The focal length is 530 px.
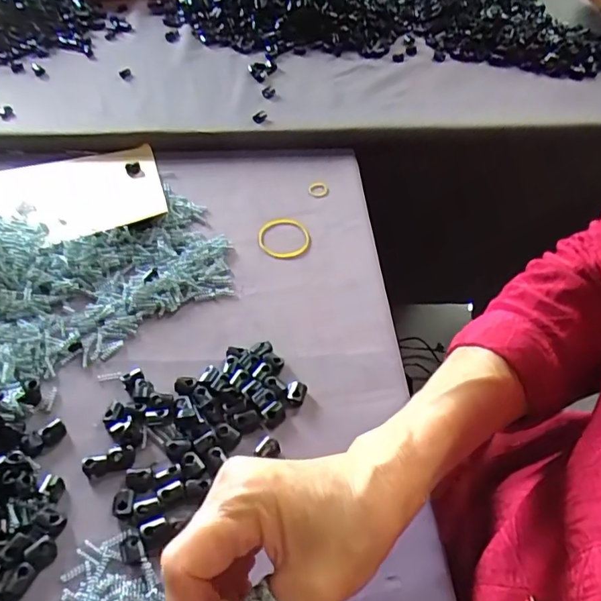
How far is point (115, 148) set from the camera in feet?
1.86

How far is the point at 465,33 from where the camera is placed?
28.06 inches

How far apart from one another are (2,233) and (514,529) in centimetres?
43.7

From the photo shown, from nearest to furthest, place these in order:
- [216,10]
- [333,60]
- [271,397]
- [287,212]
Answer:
[271,397], [287,212], [333,60], [216,10]

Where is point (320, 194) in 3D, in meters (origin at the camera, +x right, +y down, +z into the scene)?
(0.020, -0.104, 0.521)

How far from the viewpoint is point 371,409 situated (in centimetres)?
35.4

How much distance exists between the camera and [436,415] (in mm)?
264

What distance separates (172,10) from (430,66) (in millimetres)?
394

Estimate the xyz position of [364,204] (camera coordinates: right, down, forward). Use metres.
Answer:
(0.060, -0.089, 0.495)

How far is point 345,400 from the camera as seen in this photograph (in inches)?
14.03

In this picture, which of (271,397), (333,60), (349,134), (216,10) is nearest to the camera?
(271,397)

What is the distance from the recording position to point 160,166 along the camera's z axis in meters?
0.55

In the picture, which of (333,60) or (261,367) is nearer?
(261,367)

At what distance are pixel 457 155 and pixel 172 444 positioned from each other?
0.46 meters

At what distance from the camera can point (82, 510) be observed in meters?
0.30

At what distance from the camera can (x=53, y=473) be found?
0.32 meters

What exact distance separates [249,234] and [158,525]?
261 mm

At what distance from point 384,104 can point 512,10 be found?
337 millimetres

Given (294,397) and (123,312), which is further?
(123,312)

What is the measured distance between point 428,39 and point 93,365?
0.64 m

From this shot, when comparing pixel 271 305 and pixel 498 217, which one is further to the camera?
pixel 498 217

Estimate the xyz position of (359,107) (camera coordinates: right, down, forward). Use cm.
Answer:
(6.7, -21.8, 60.2)

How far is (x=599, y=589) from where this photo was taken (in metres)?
0.22
